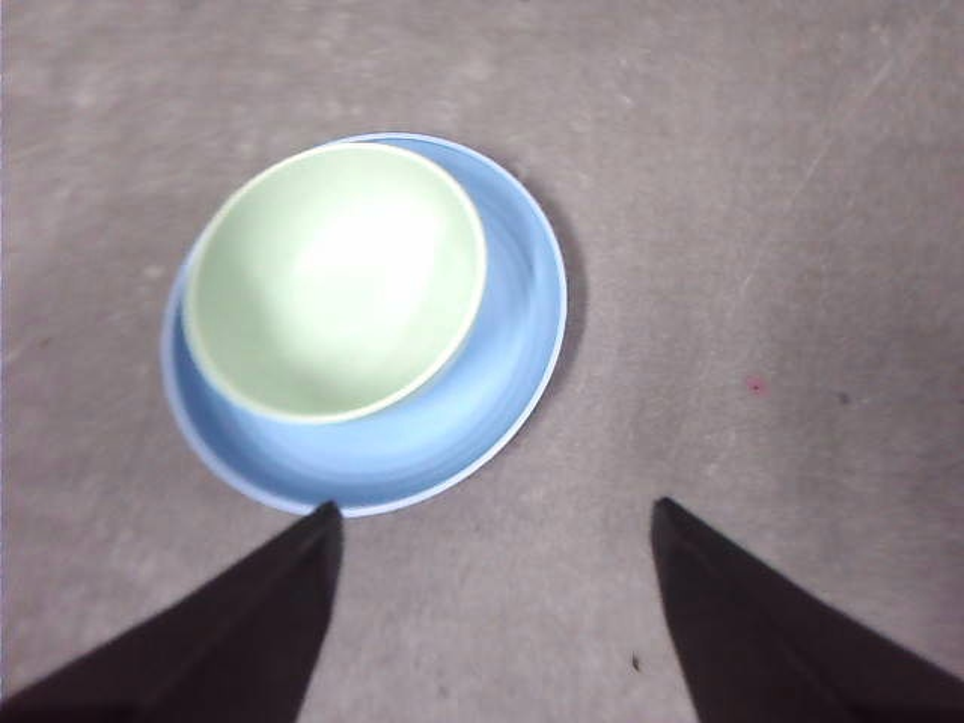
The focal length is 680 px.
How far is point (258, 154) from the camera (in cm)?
40.2
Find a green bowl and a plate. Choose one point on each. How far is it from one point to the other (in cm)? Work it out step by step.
Green bowl: pixel (336, 277), depth ≈ 36.8 cm
Plate: pixel (386, 460), depth ≈ 32.6 cm
Gap across the image ≈ 9.9 cm
Depth gap = 36.8 - 32.6 = 4.2 cm
Distance = sqrt(gap across the image^2 + depth gap^2) = sqrt(9.9^2 + 4.2^2) = 10.8 cm
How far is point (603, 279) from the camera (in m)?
0.347
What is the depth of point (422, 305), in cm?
35.5
